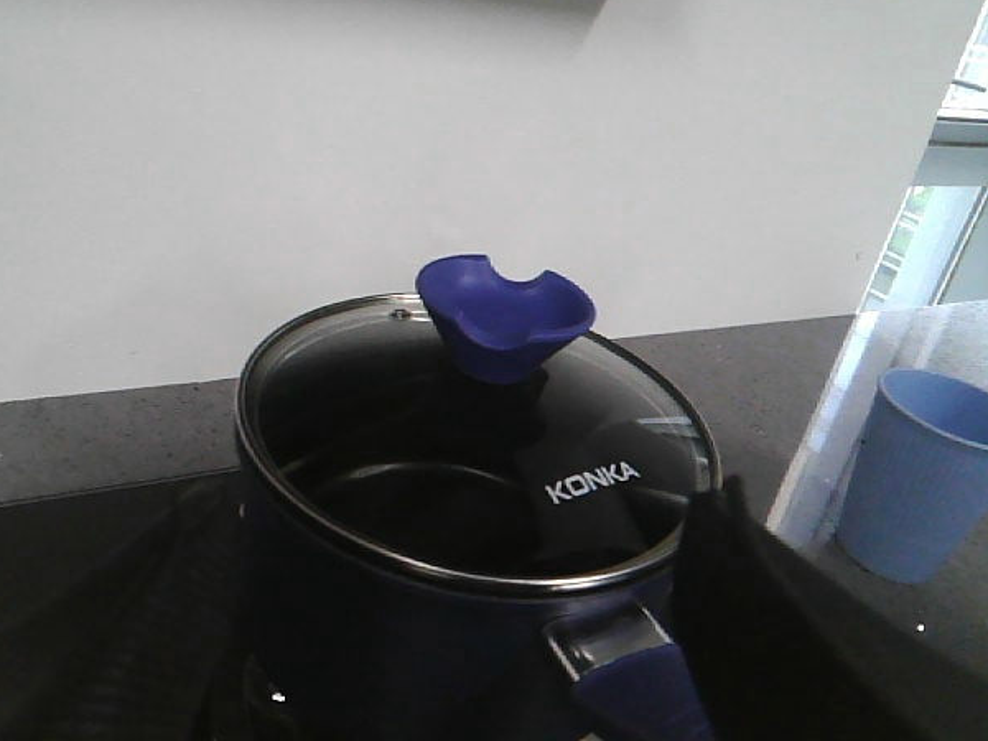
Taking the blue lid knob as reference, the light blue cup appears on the right side in the photo.
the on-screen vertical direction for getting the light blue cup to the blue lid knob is up
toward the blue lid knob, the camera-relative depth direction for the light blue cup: closer
